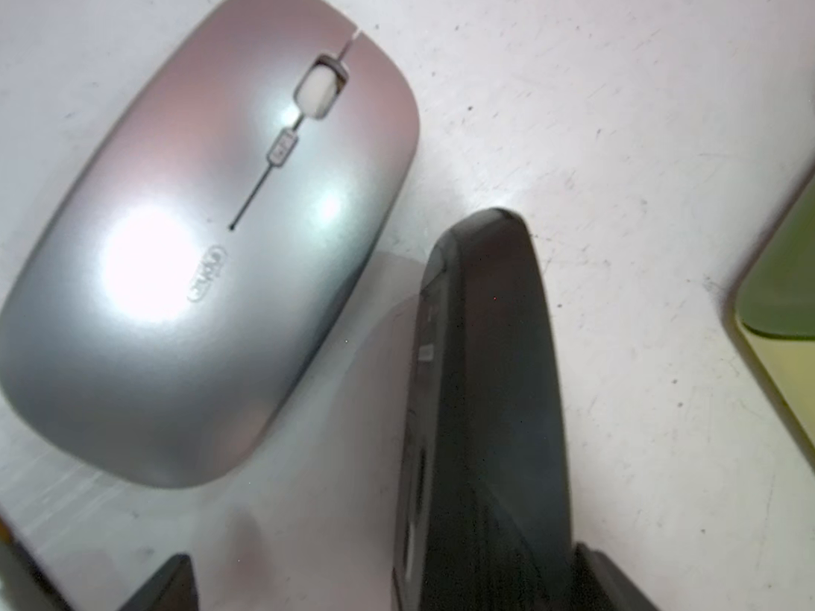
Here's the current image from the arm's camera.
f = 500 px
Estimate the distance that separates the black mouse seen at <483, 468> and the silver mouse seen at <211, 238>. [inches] 2.5
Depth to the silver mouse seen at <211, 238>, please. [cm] 9.6
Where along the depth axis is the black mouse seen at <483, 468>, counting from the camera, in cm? 7.9
